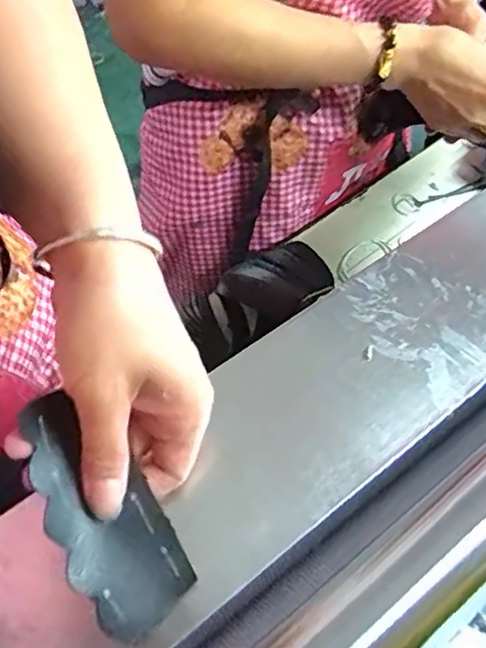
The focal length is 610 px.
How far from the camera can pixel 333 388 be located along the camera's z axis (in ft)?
1.15

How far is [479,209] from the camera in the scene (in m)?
0.43

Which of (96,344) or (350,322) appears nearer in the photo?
(96,344)

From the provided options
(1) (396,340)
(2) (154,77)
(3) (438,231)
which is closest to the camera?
(1) (396,340)

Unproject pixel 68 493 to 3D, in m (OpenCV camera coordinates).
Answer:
(-0.079, 0.077, 0.278)

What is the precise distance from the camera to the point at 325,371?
35.4 cm

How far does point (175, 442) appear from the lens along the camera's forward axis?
0.950ft

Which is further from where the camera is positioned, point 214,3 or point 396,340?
point 214,3

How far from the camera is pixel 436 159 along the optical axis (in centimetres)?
72.2

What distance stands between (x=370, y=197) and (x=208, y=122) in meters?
0.22

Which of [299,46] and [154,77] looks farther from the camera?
[154,77]

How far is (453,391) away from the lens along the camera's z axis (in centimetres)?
35.5

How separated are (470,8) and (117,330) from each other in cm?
55.9

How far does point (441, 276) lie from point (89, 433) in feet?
0.81

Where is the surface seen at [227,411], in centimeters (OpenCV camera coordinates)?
(-0.9, 4.8, 33.8)

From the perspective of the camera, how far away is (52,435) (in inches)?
10.97

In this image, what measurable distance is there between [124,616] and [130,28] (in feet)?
1.32

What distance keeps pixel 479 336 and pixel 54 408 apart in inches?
9.87

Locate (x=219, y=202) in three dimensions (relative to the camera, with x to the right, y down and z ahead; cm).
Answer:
(-2.5, -12.5, 62.0)

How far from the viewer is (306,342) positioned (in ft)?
1.19

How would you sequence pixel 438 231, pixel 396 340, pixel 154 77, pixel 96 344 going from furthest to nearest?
pixel 154 77
pixel 438 231
pixel 396 340
pixel 96 344

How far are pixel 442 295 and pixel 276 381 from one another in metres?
0.13

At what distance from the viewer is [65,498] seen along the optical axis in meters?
0.28
